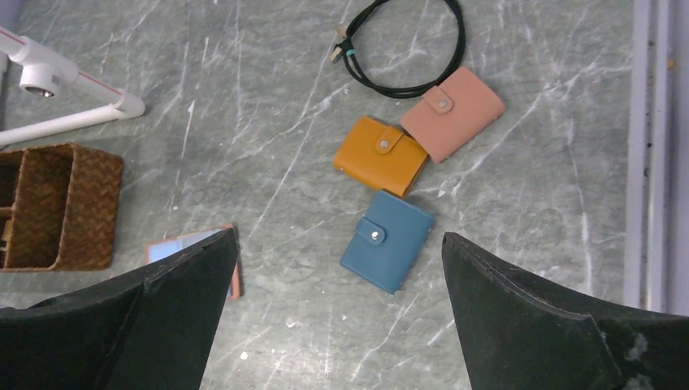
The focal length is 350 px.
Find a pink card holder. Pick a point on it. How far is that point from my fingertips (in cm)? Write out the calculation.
Where the fingertips would meet: at (337, 237), depth ≈ 14.9 cm
Pink card holder: at (460, 105), depth ≈ 42.4 cm
Forward = object depth - fingertip depth = 42.4 - 14.9 = 27.5 cm
Right of the fingertips ≈ 13.7 cm
Down from the fingertips ≈ -12.5 cm
Straight-line distance = √(forward² + right² + down²) = √(27.5² + 13.7² + (-12.5)²) = 33.2 cm
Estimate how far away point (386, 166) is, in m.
0.439
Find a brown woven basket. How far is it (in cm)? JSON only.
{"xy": [61, 179], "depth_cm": 59.5}
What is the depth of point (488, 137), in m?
0.430
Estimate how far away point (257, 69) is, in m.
0.546
